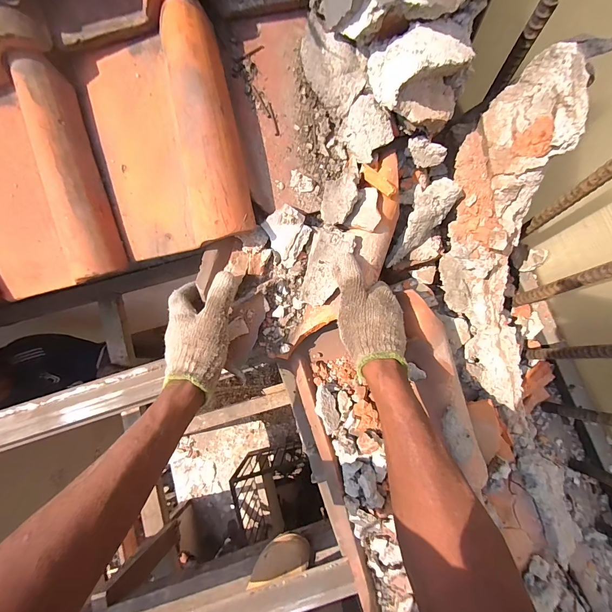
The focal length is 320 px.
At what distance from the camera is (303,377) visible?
17.48 inches

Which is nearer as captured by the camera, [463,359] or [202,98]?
[202,98]

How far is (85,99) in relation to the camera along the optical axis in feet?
1.220

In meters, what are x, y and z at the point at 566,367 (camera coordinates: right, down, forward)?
(0.485, 0.115, 0.591)

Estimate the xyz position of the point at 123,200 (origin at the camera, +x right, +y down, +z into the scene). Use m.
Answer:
(-0.223, -0.128, 0.387)

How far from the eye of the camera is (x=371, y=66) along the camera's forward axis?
33.9 cm

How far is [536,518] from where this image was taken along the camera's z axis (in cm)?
52.2

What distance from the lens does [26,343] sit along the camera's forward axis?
1.290 meters

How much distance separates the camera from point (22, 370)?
4.263ft

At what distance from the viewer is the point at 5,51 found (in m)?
0.326

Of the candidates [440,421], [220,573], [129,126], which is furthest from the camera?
[220,573]

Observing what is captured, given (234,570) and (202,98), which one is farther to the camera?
(234,570)

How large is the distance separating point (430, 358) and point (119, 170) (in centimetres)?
46.2

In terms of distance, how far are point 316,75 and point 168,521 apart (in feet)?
4.366

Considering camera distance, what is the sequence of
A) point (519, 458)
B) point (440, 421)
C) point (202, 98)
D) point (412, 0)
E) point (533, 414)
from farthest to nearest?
point (533, 414) → point (519, 458) → point (440, 421) → point (202, 98) → point (412, 0)

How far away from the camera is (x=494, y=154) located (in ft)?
1.343

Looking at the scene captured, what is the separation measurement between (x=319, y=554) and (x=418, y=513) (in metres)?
0.623

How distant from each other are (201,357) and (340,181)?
25.3cm

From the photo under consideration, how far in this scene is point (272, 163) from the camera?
15.51 inches

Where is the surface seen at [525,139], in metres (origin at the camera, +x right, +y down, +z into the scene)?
(0.261, -0.199, 0.378)

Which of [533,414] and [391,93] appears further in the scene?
[533,414]

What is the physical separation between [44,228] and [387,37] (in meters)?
0.453

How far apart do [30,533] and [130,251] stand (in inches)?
11.26
